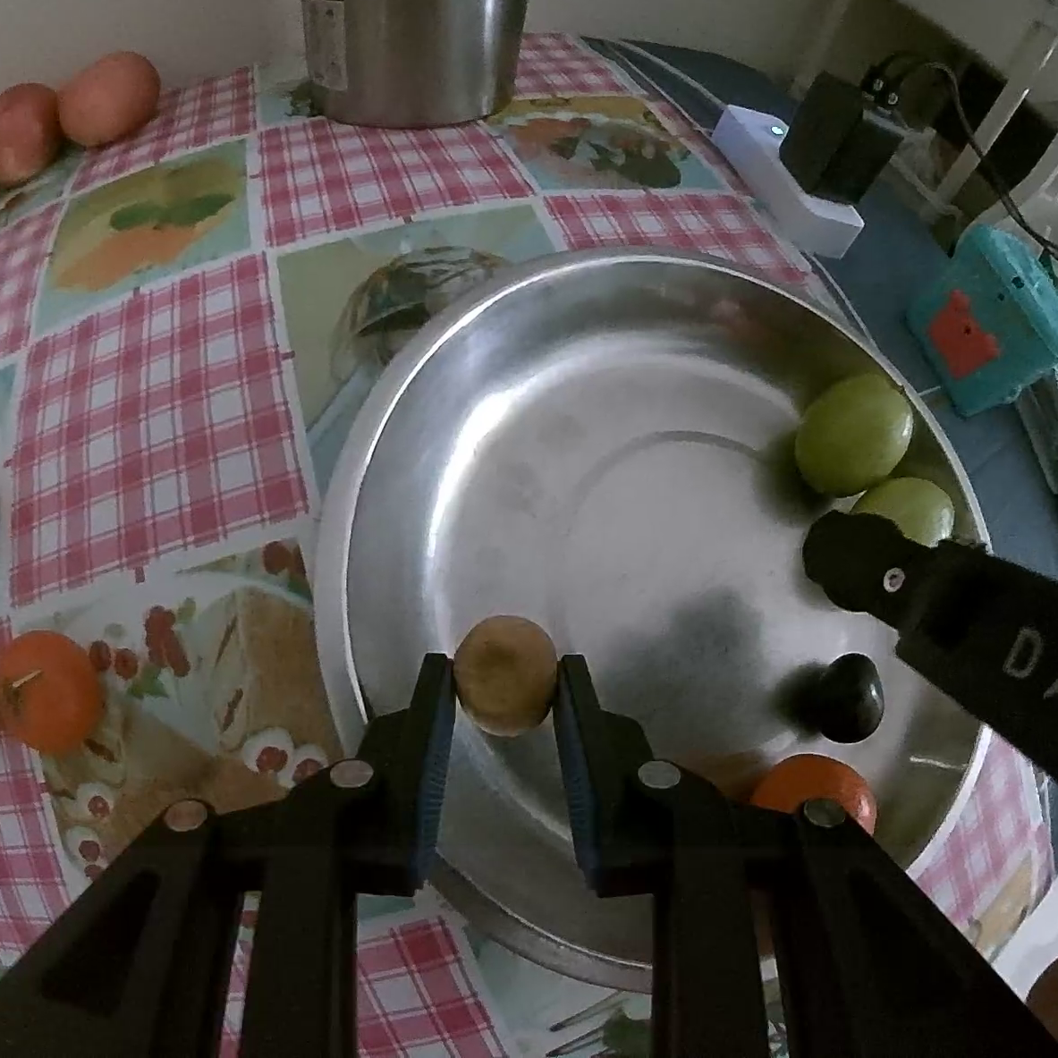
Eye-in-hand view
camera range to the small brown fruit at (504, 664) (cm): 11
the small brown fruit at (504, 664) width (real) (cm): 2
the plate at (574, 450) distance from the orange fruit at (802, 777) (cm): 12
